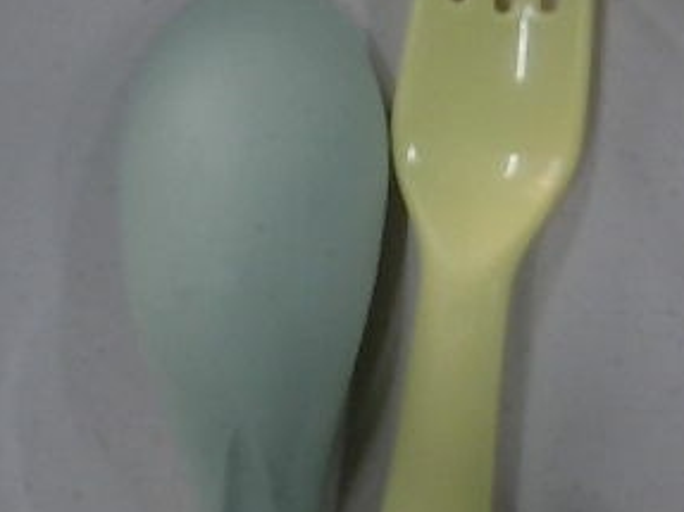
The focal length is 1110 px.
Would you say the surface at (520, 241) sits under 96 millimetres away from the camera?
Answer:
No
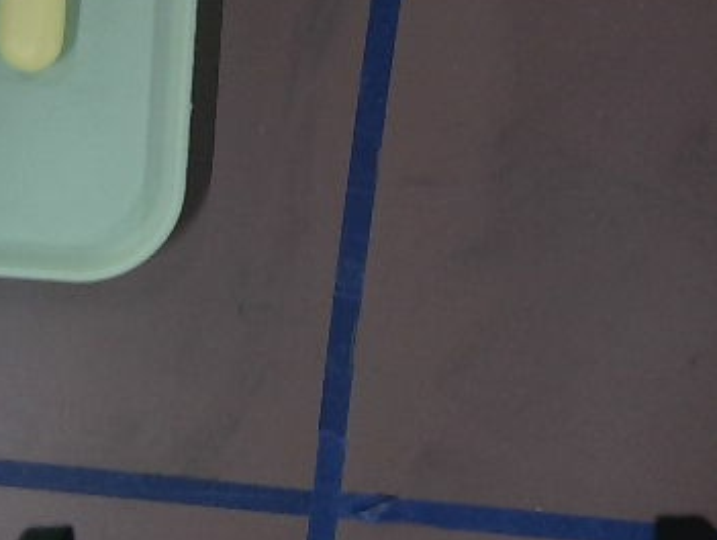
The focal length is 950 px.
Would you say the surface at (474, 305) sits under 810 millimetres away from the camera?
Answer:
Yes
